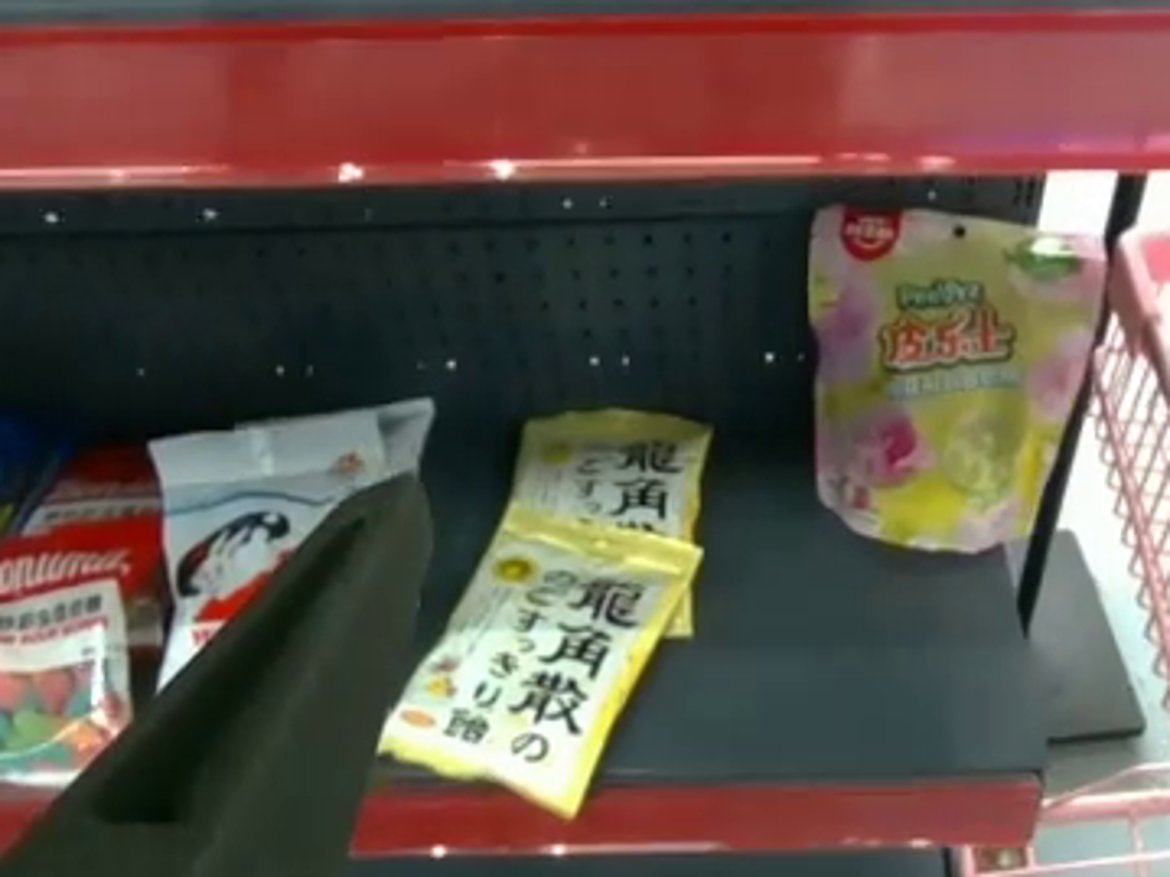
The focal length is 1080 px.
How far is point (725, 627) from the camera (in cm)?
65.8
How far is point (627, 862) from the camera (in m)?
0.962
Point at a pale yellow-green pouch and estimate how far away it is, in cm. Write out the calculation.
Pixel: (946, 373)
Opposite edges: (915, 549), (963, 216)
Size in the image = sqrt((963 - 915)**2 + (549 - 216)**2) = 336 px
True size ~ 20.2 cm
Depth = focal length * true size / size in the image = 1080 * 20.2 / 336 = 64.9 cm
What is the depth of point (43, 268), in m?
0.679
